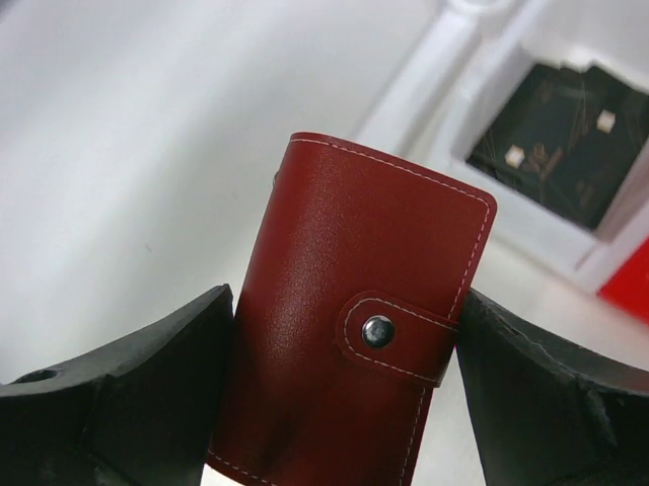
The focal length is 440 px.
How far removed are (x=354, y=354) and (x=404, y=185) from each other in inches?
2.01

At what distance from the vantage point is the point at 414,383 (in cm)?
12.4

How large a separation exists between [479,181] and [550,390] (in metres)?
0.20

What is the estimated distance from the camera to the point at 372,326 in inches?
4.77

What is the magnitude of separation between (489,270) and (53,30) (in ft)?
1.47

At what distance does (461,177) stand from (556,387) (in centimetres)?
20.0

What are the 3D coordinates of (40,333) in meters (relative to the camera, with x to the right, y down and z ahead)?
(-0.209, 0.067, 0.330)

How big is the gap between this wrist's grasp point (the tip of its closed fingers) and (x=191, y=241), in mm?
207

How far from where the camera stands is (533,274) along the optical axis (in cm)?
27.1

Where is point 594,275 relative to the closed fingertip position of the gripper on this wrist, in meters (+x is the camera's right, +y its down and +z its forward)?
(0.142, 0.001, 0.083)

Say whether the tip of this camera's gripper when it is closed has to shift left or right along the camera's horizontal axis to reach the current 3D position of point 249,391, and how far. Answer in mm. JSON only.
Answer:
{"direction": "left", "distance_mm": 26}

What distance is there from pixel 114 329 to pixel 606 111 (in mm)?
371

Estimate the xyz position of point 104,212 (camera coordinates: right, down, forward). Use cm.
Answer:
(-17.1, -2.4, 35.1)

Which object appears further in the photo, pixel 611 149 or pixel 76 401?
pixel 611 149

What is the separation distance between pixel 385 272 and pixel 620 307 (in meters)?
0.18

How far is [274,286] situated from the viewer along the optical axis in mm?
129

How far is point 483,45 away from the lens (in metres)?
0.33

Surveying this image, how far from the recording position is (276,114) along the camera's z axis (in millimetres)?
346

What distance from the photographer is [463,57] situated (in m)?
0.32

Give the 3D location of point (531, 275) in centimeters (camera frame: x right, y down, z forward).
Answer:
(13.2, 2.1, 27.1)

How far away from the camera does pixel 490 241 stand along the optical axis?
28.3cm

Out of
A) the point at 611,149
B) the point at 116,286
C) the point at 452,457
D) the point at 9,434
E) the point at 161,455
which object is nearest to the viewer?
the point at 9,434

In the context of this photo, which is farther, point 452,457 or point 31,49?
point 31,49

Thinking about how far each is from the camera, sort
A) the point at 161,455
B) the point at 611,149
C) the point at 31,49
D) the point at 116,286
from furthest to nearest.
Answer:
the point at 31,49 → the point at 116,286 → the point at 611,149 → the point at 161,455

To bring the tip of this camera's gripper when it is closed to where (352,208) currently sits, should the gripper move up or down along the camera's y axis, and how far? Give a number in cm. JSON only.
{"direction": "up", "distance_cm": 2.8}

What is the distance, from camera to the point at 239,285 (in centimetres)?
30.9

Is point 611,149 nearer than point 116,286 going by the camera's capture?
Yes
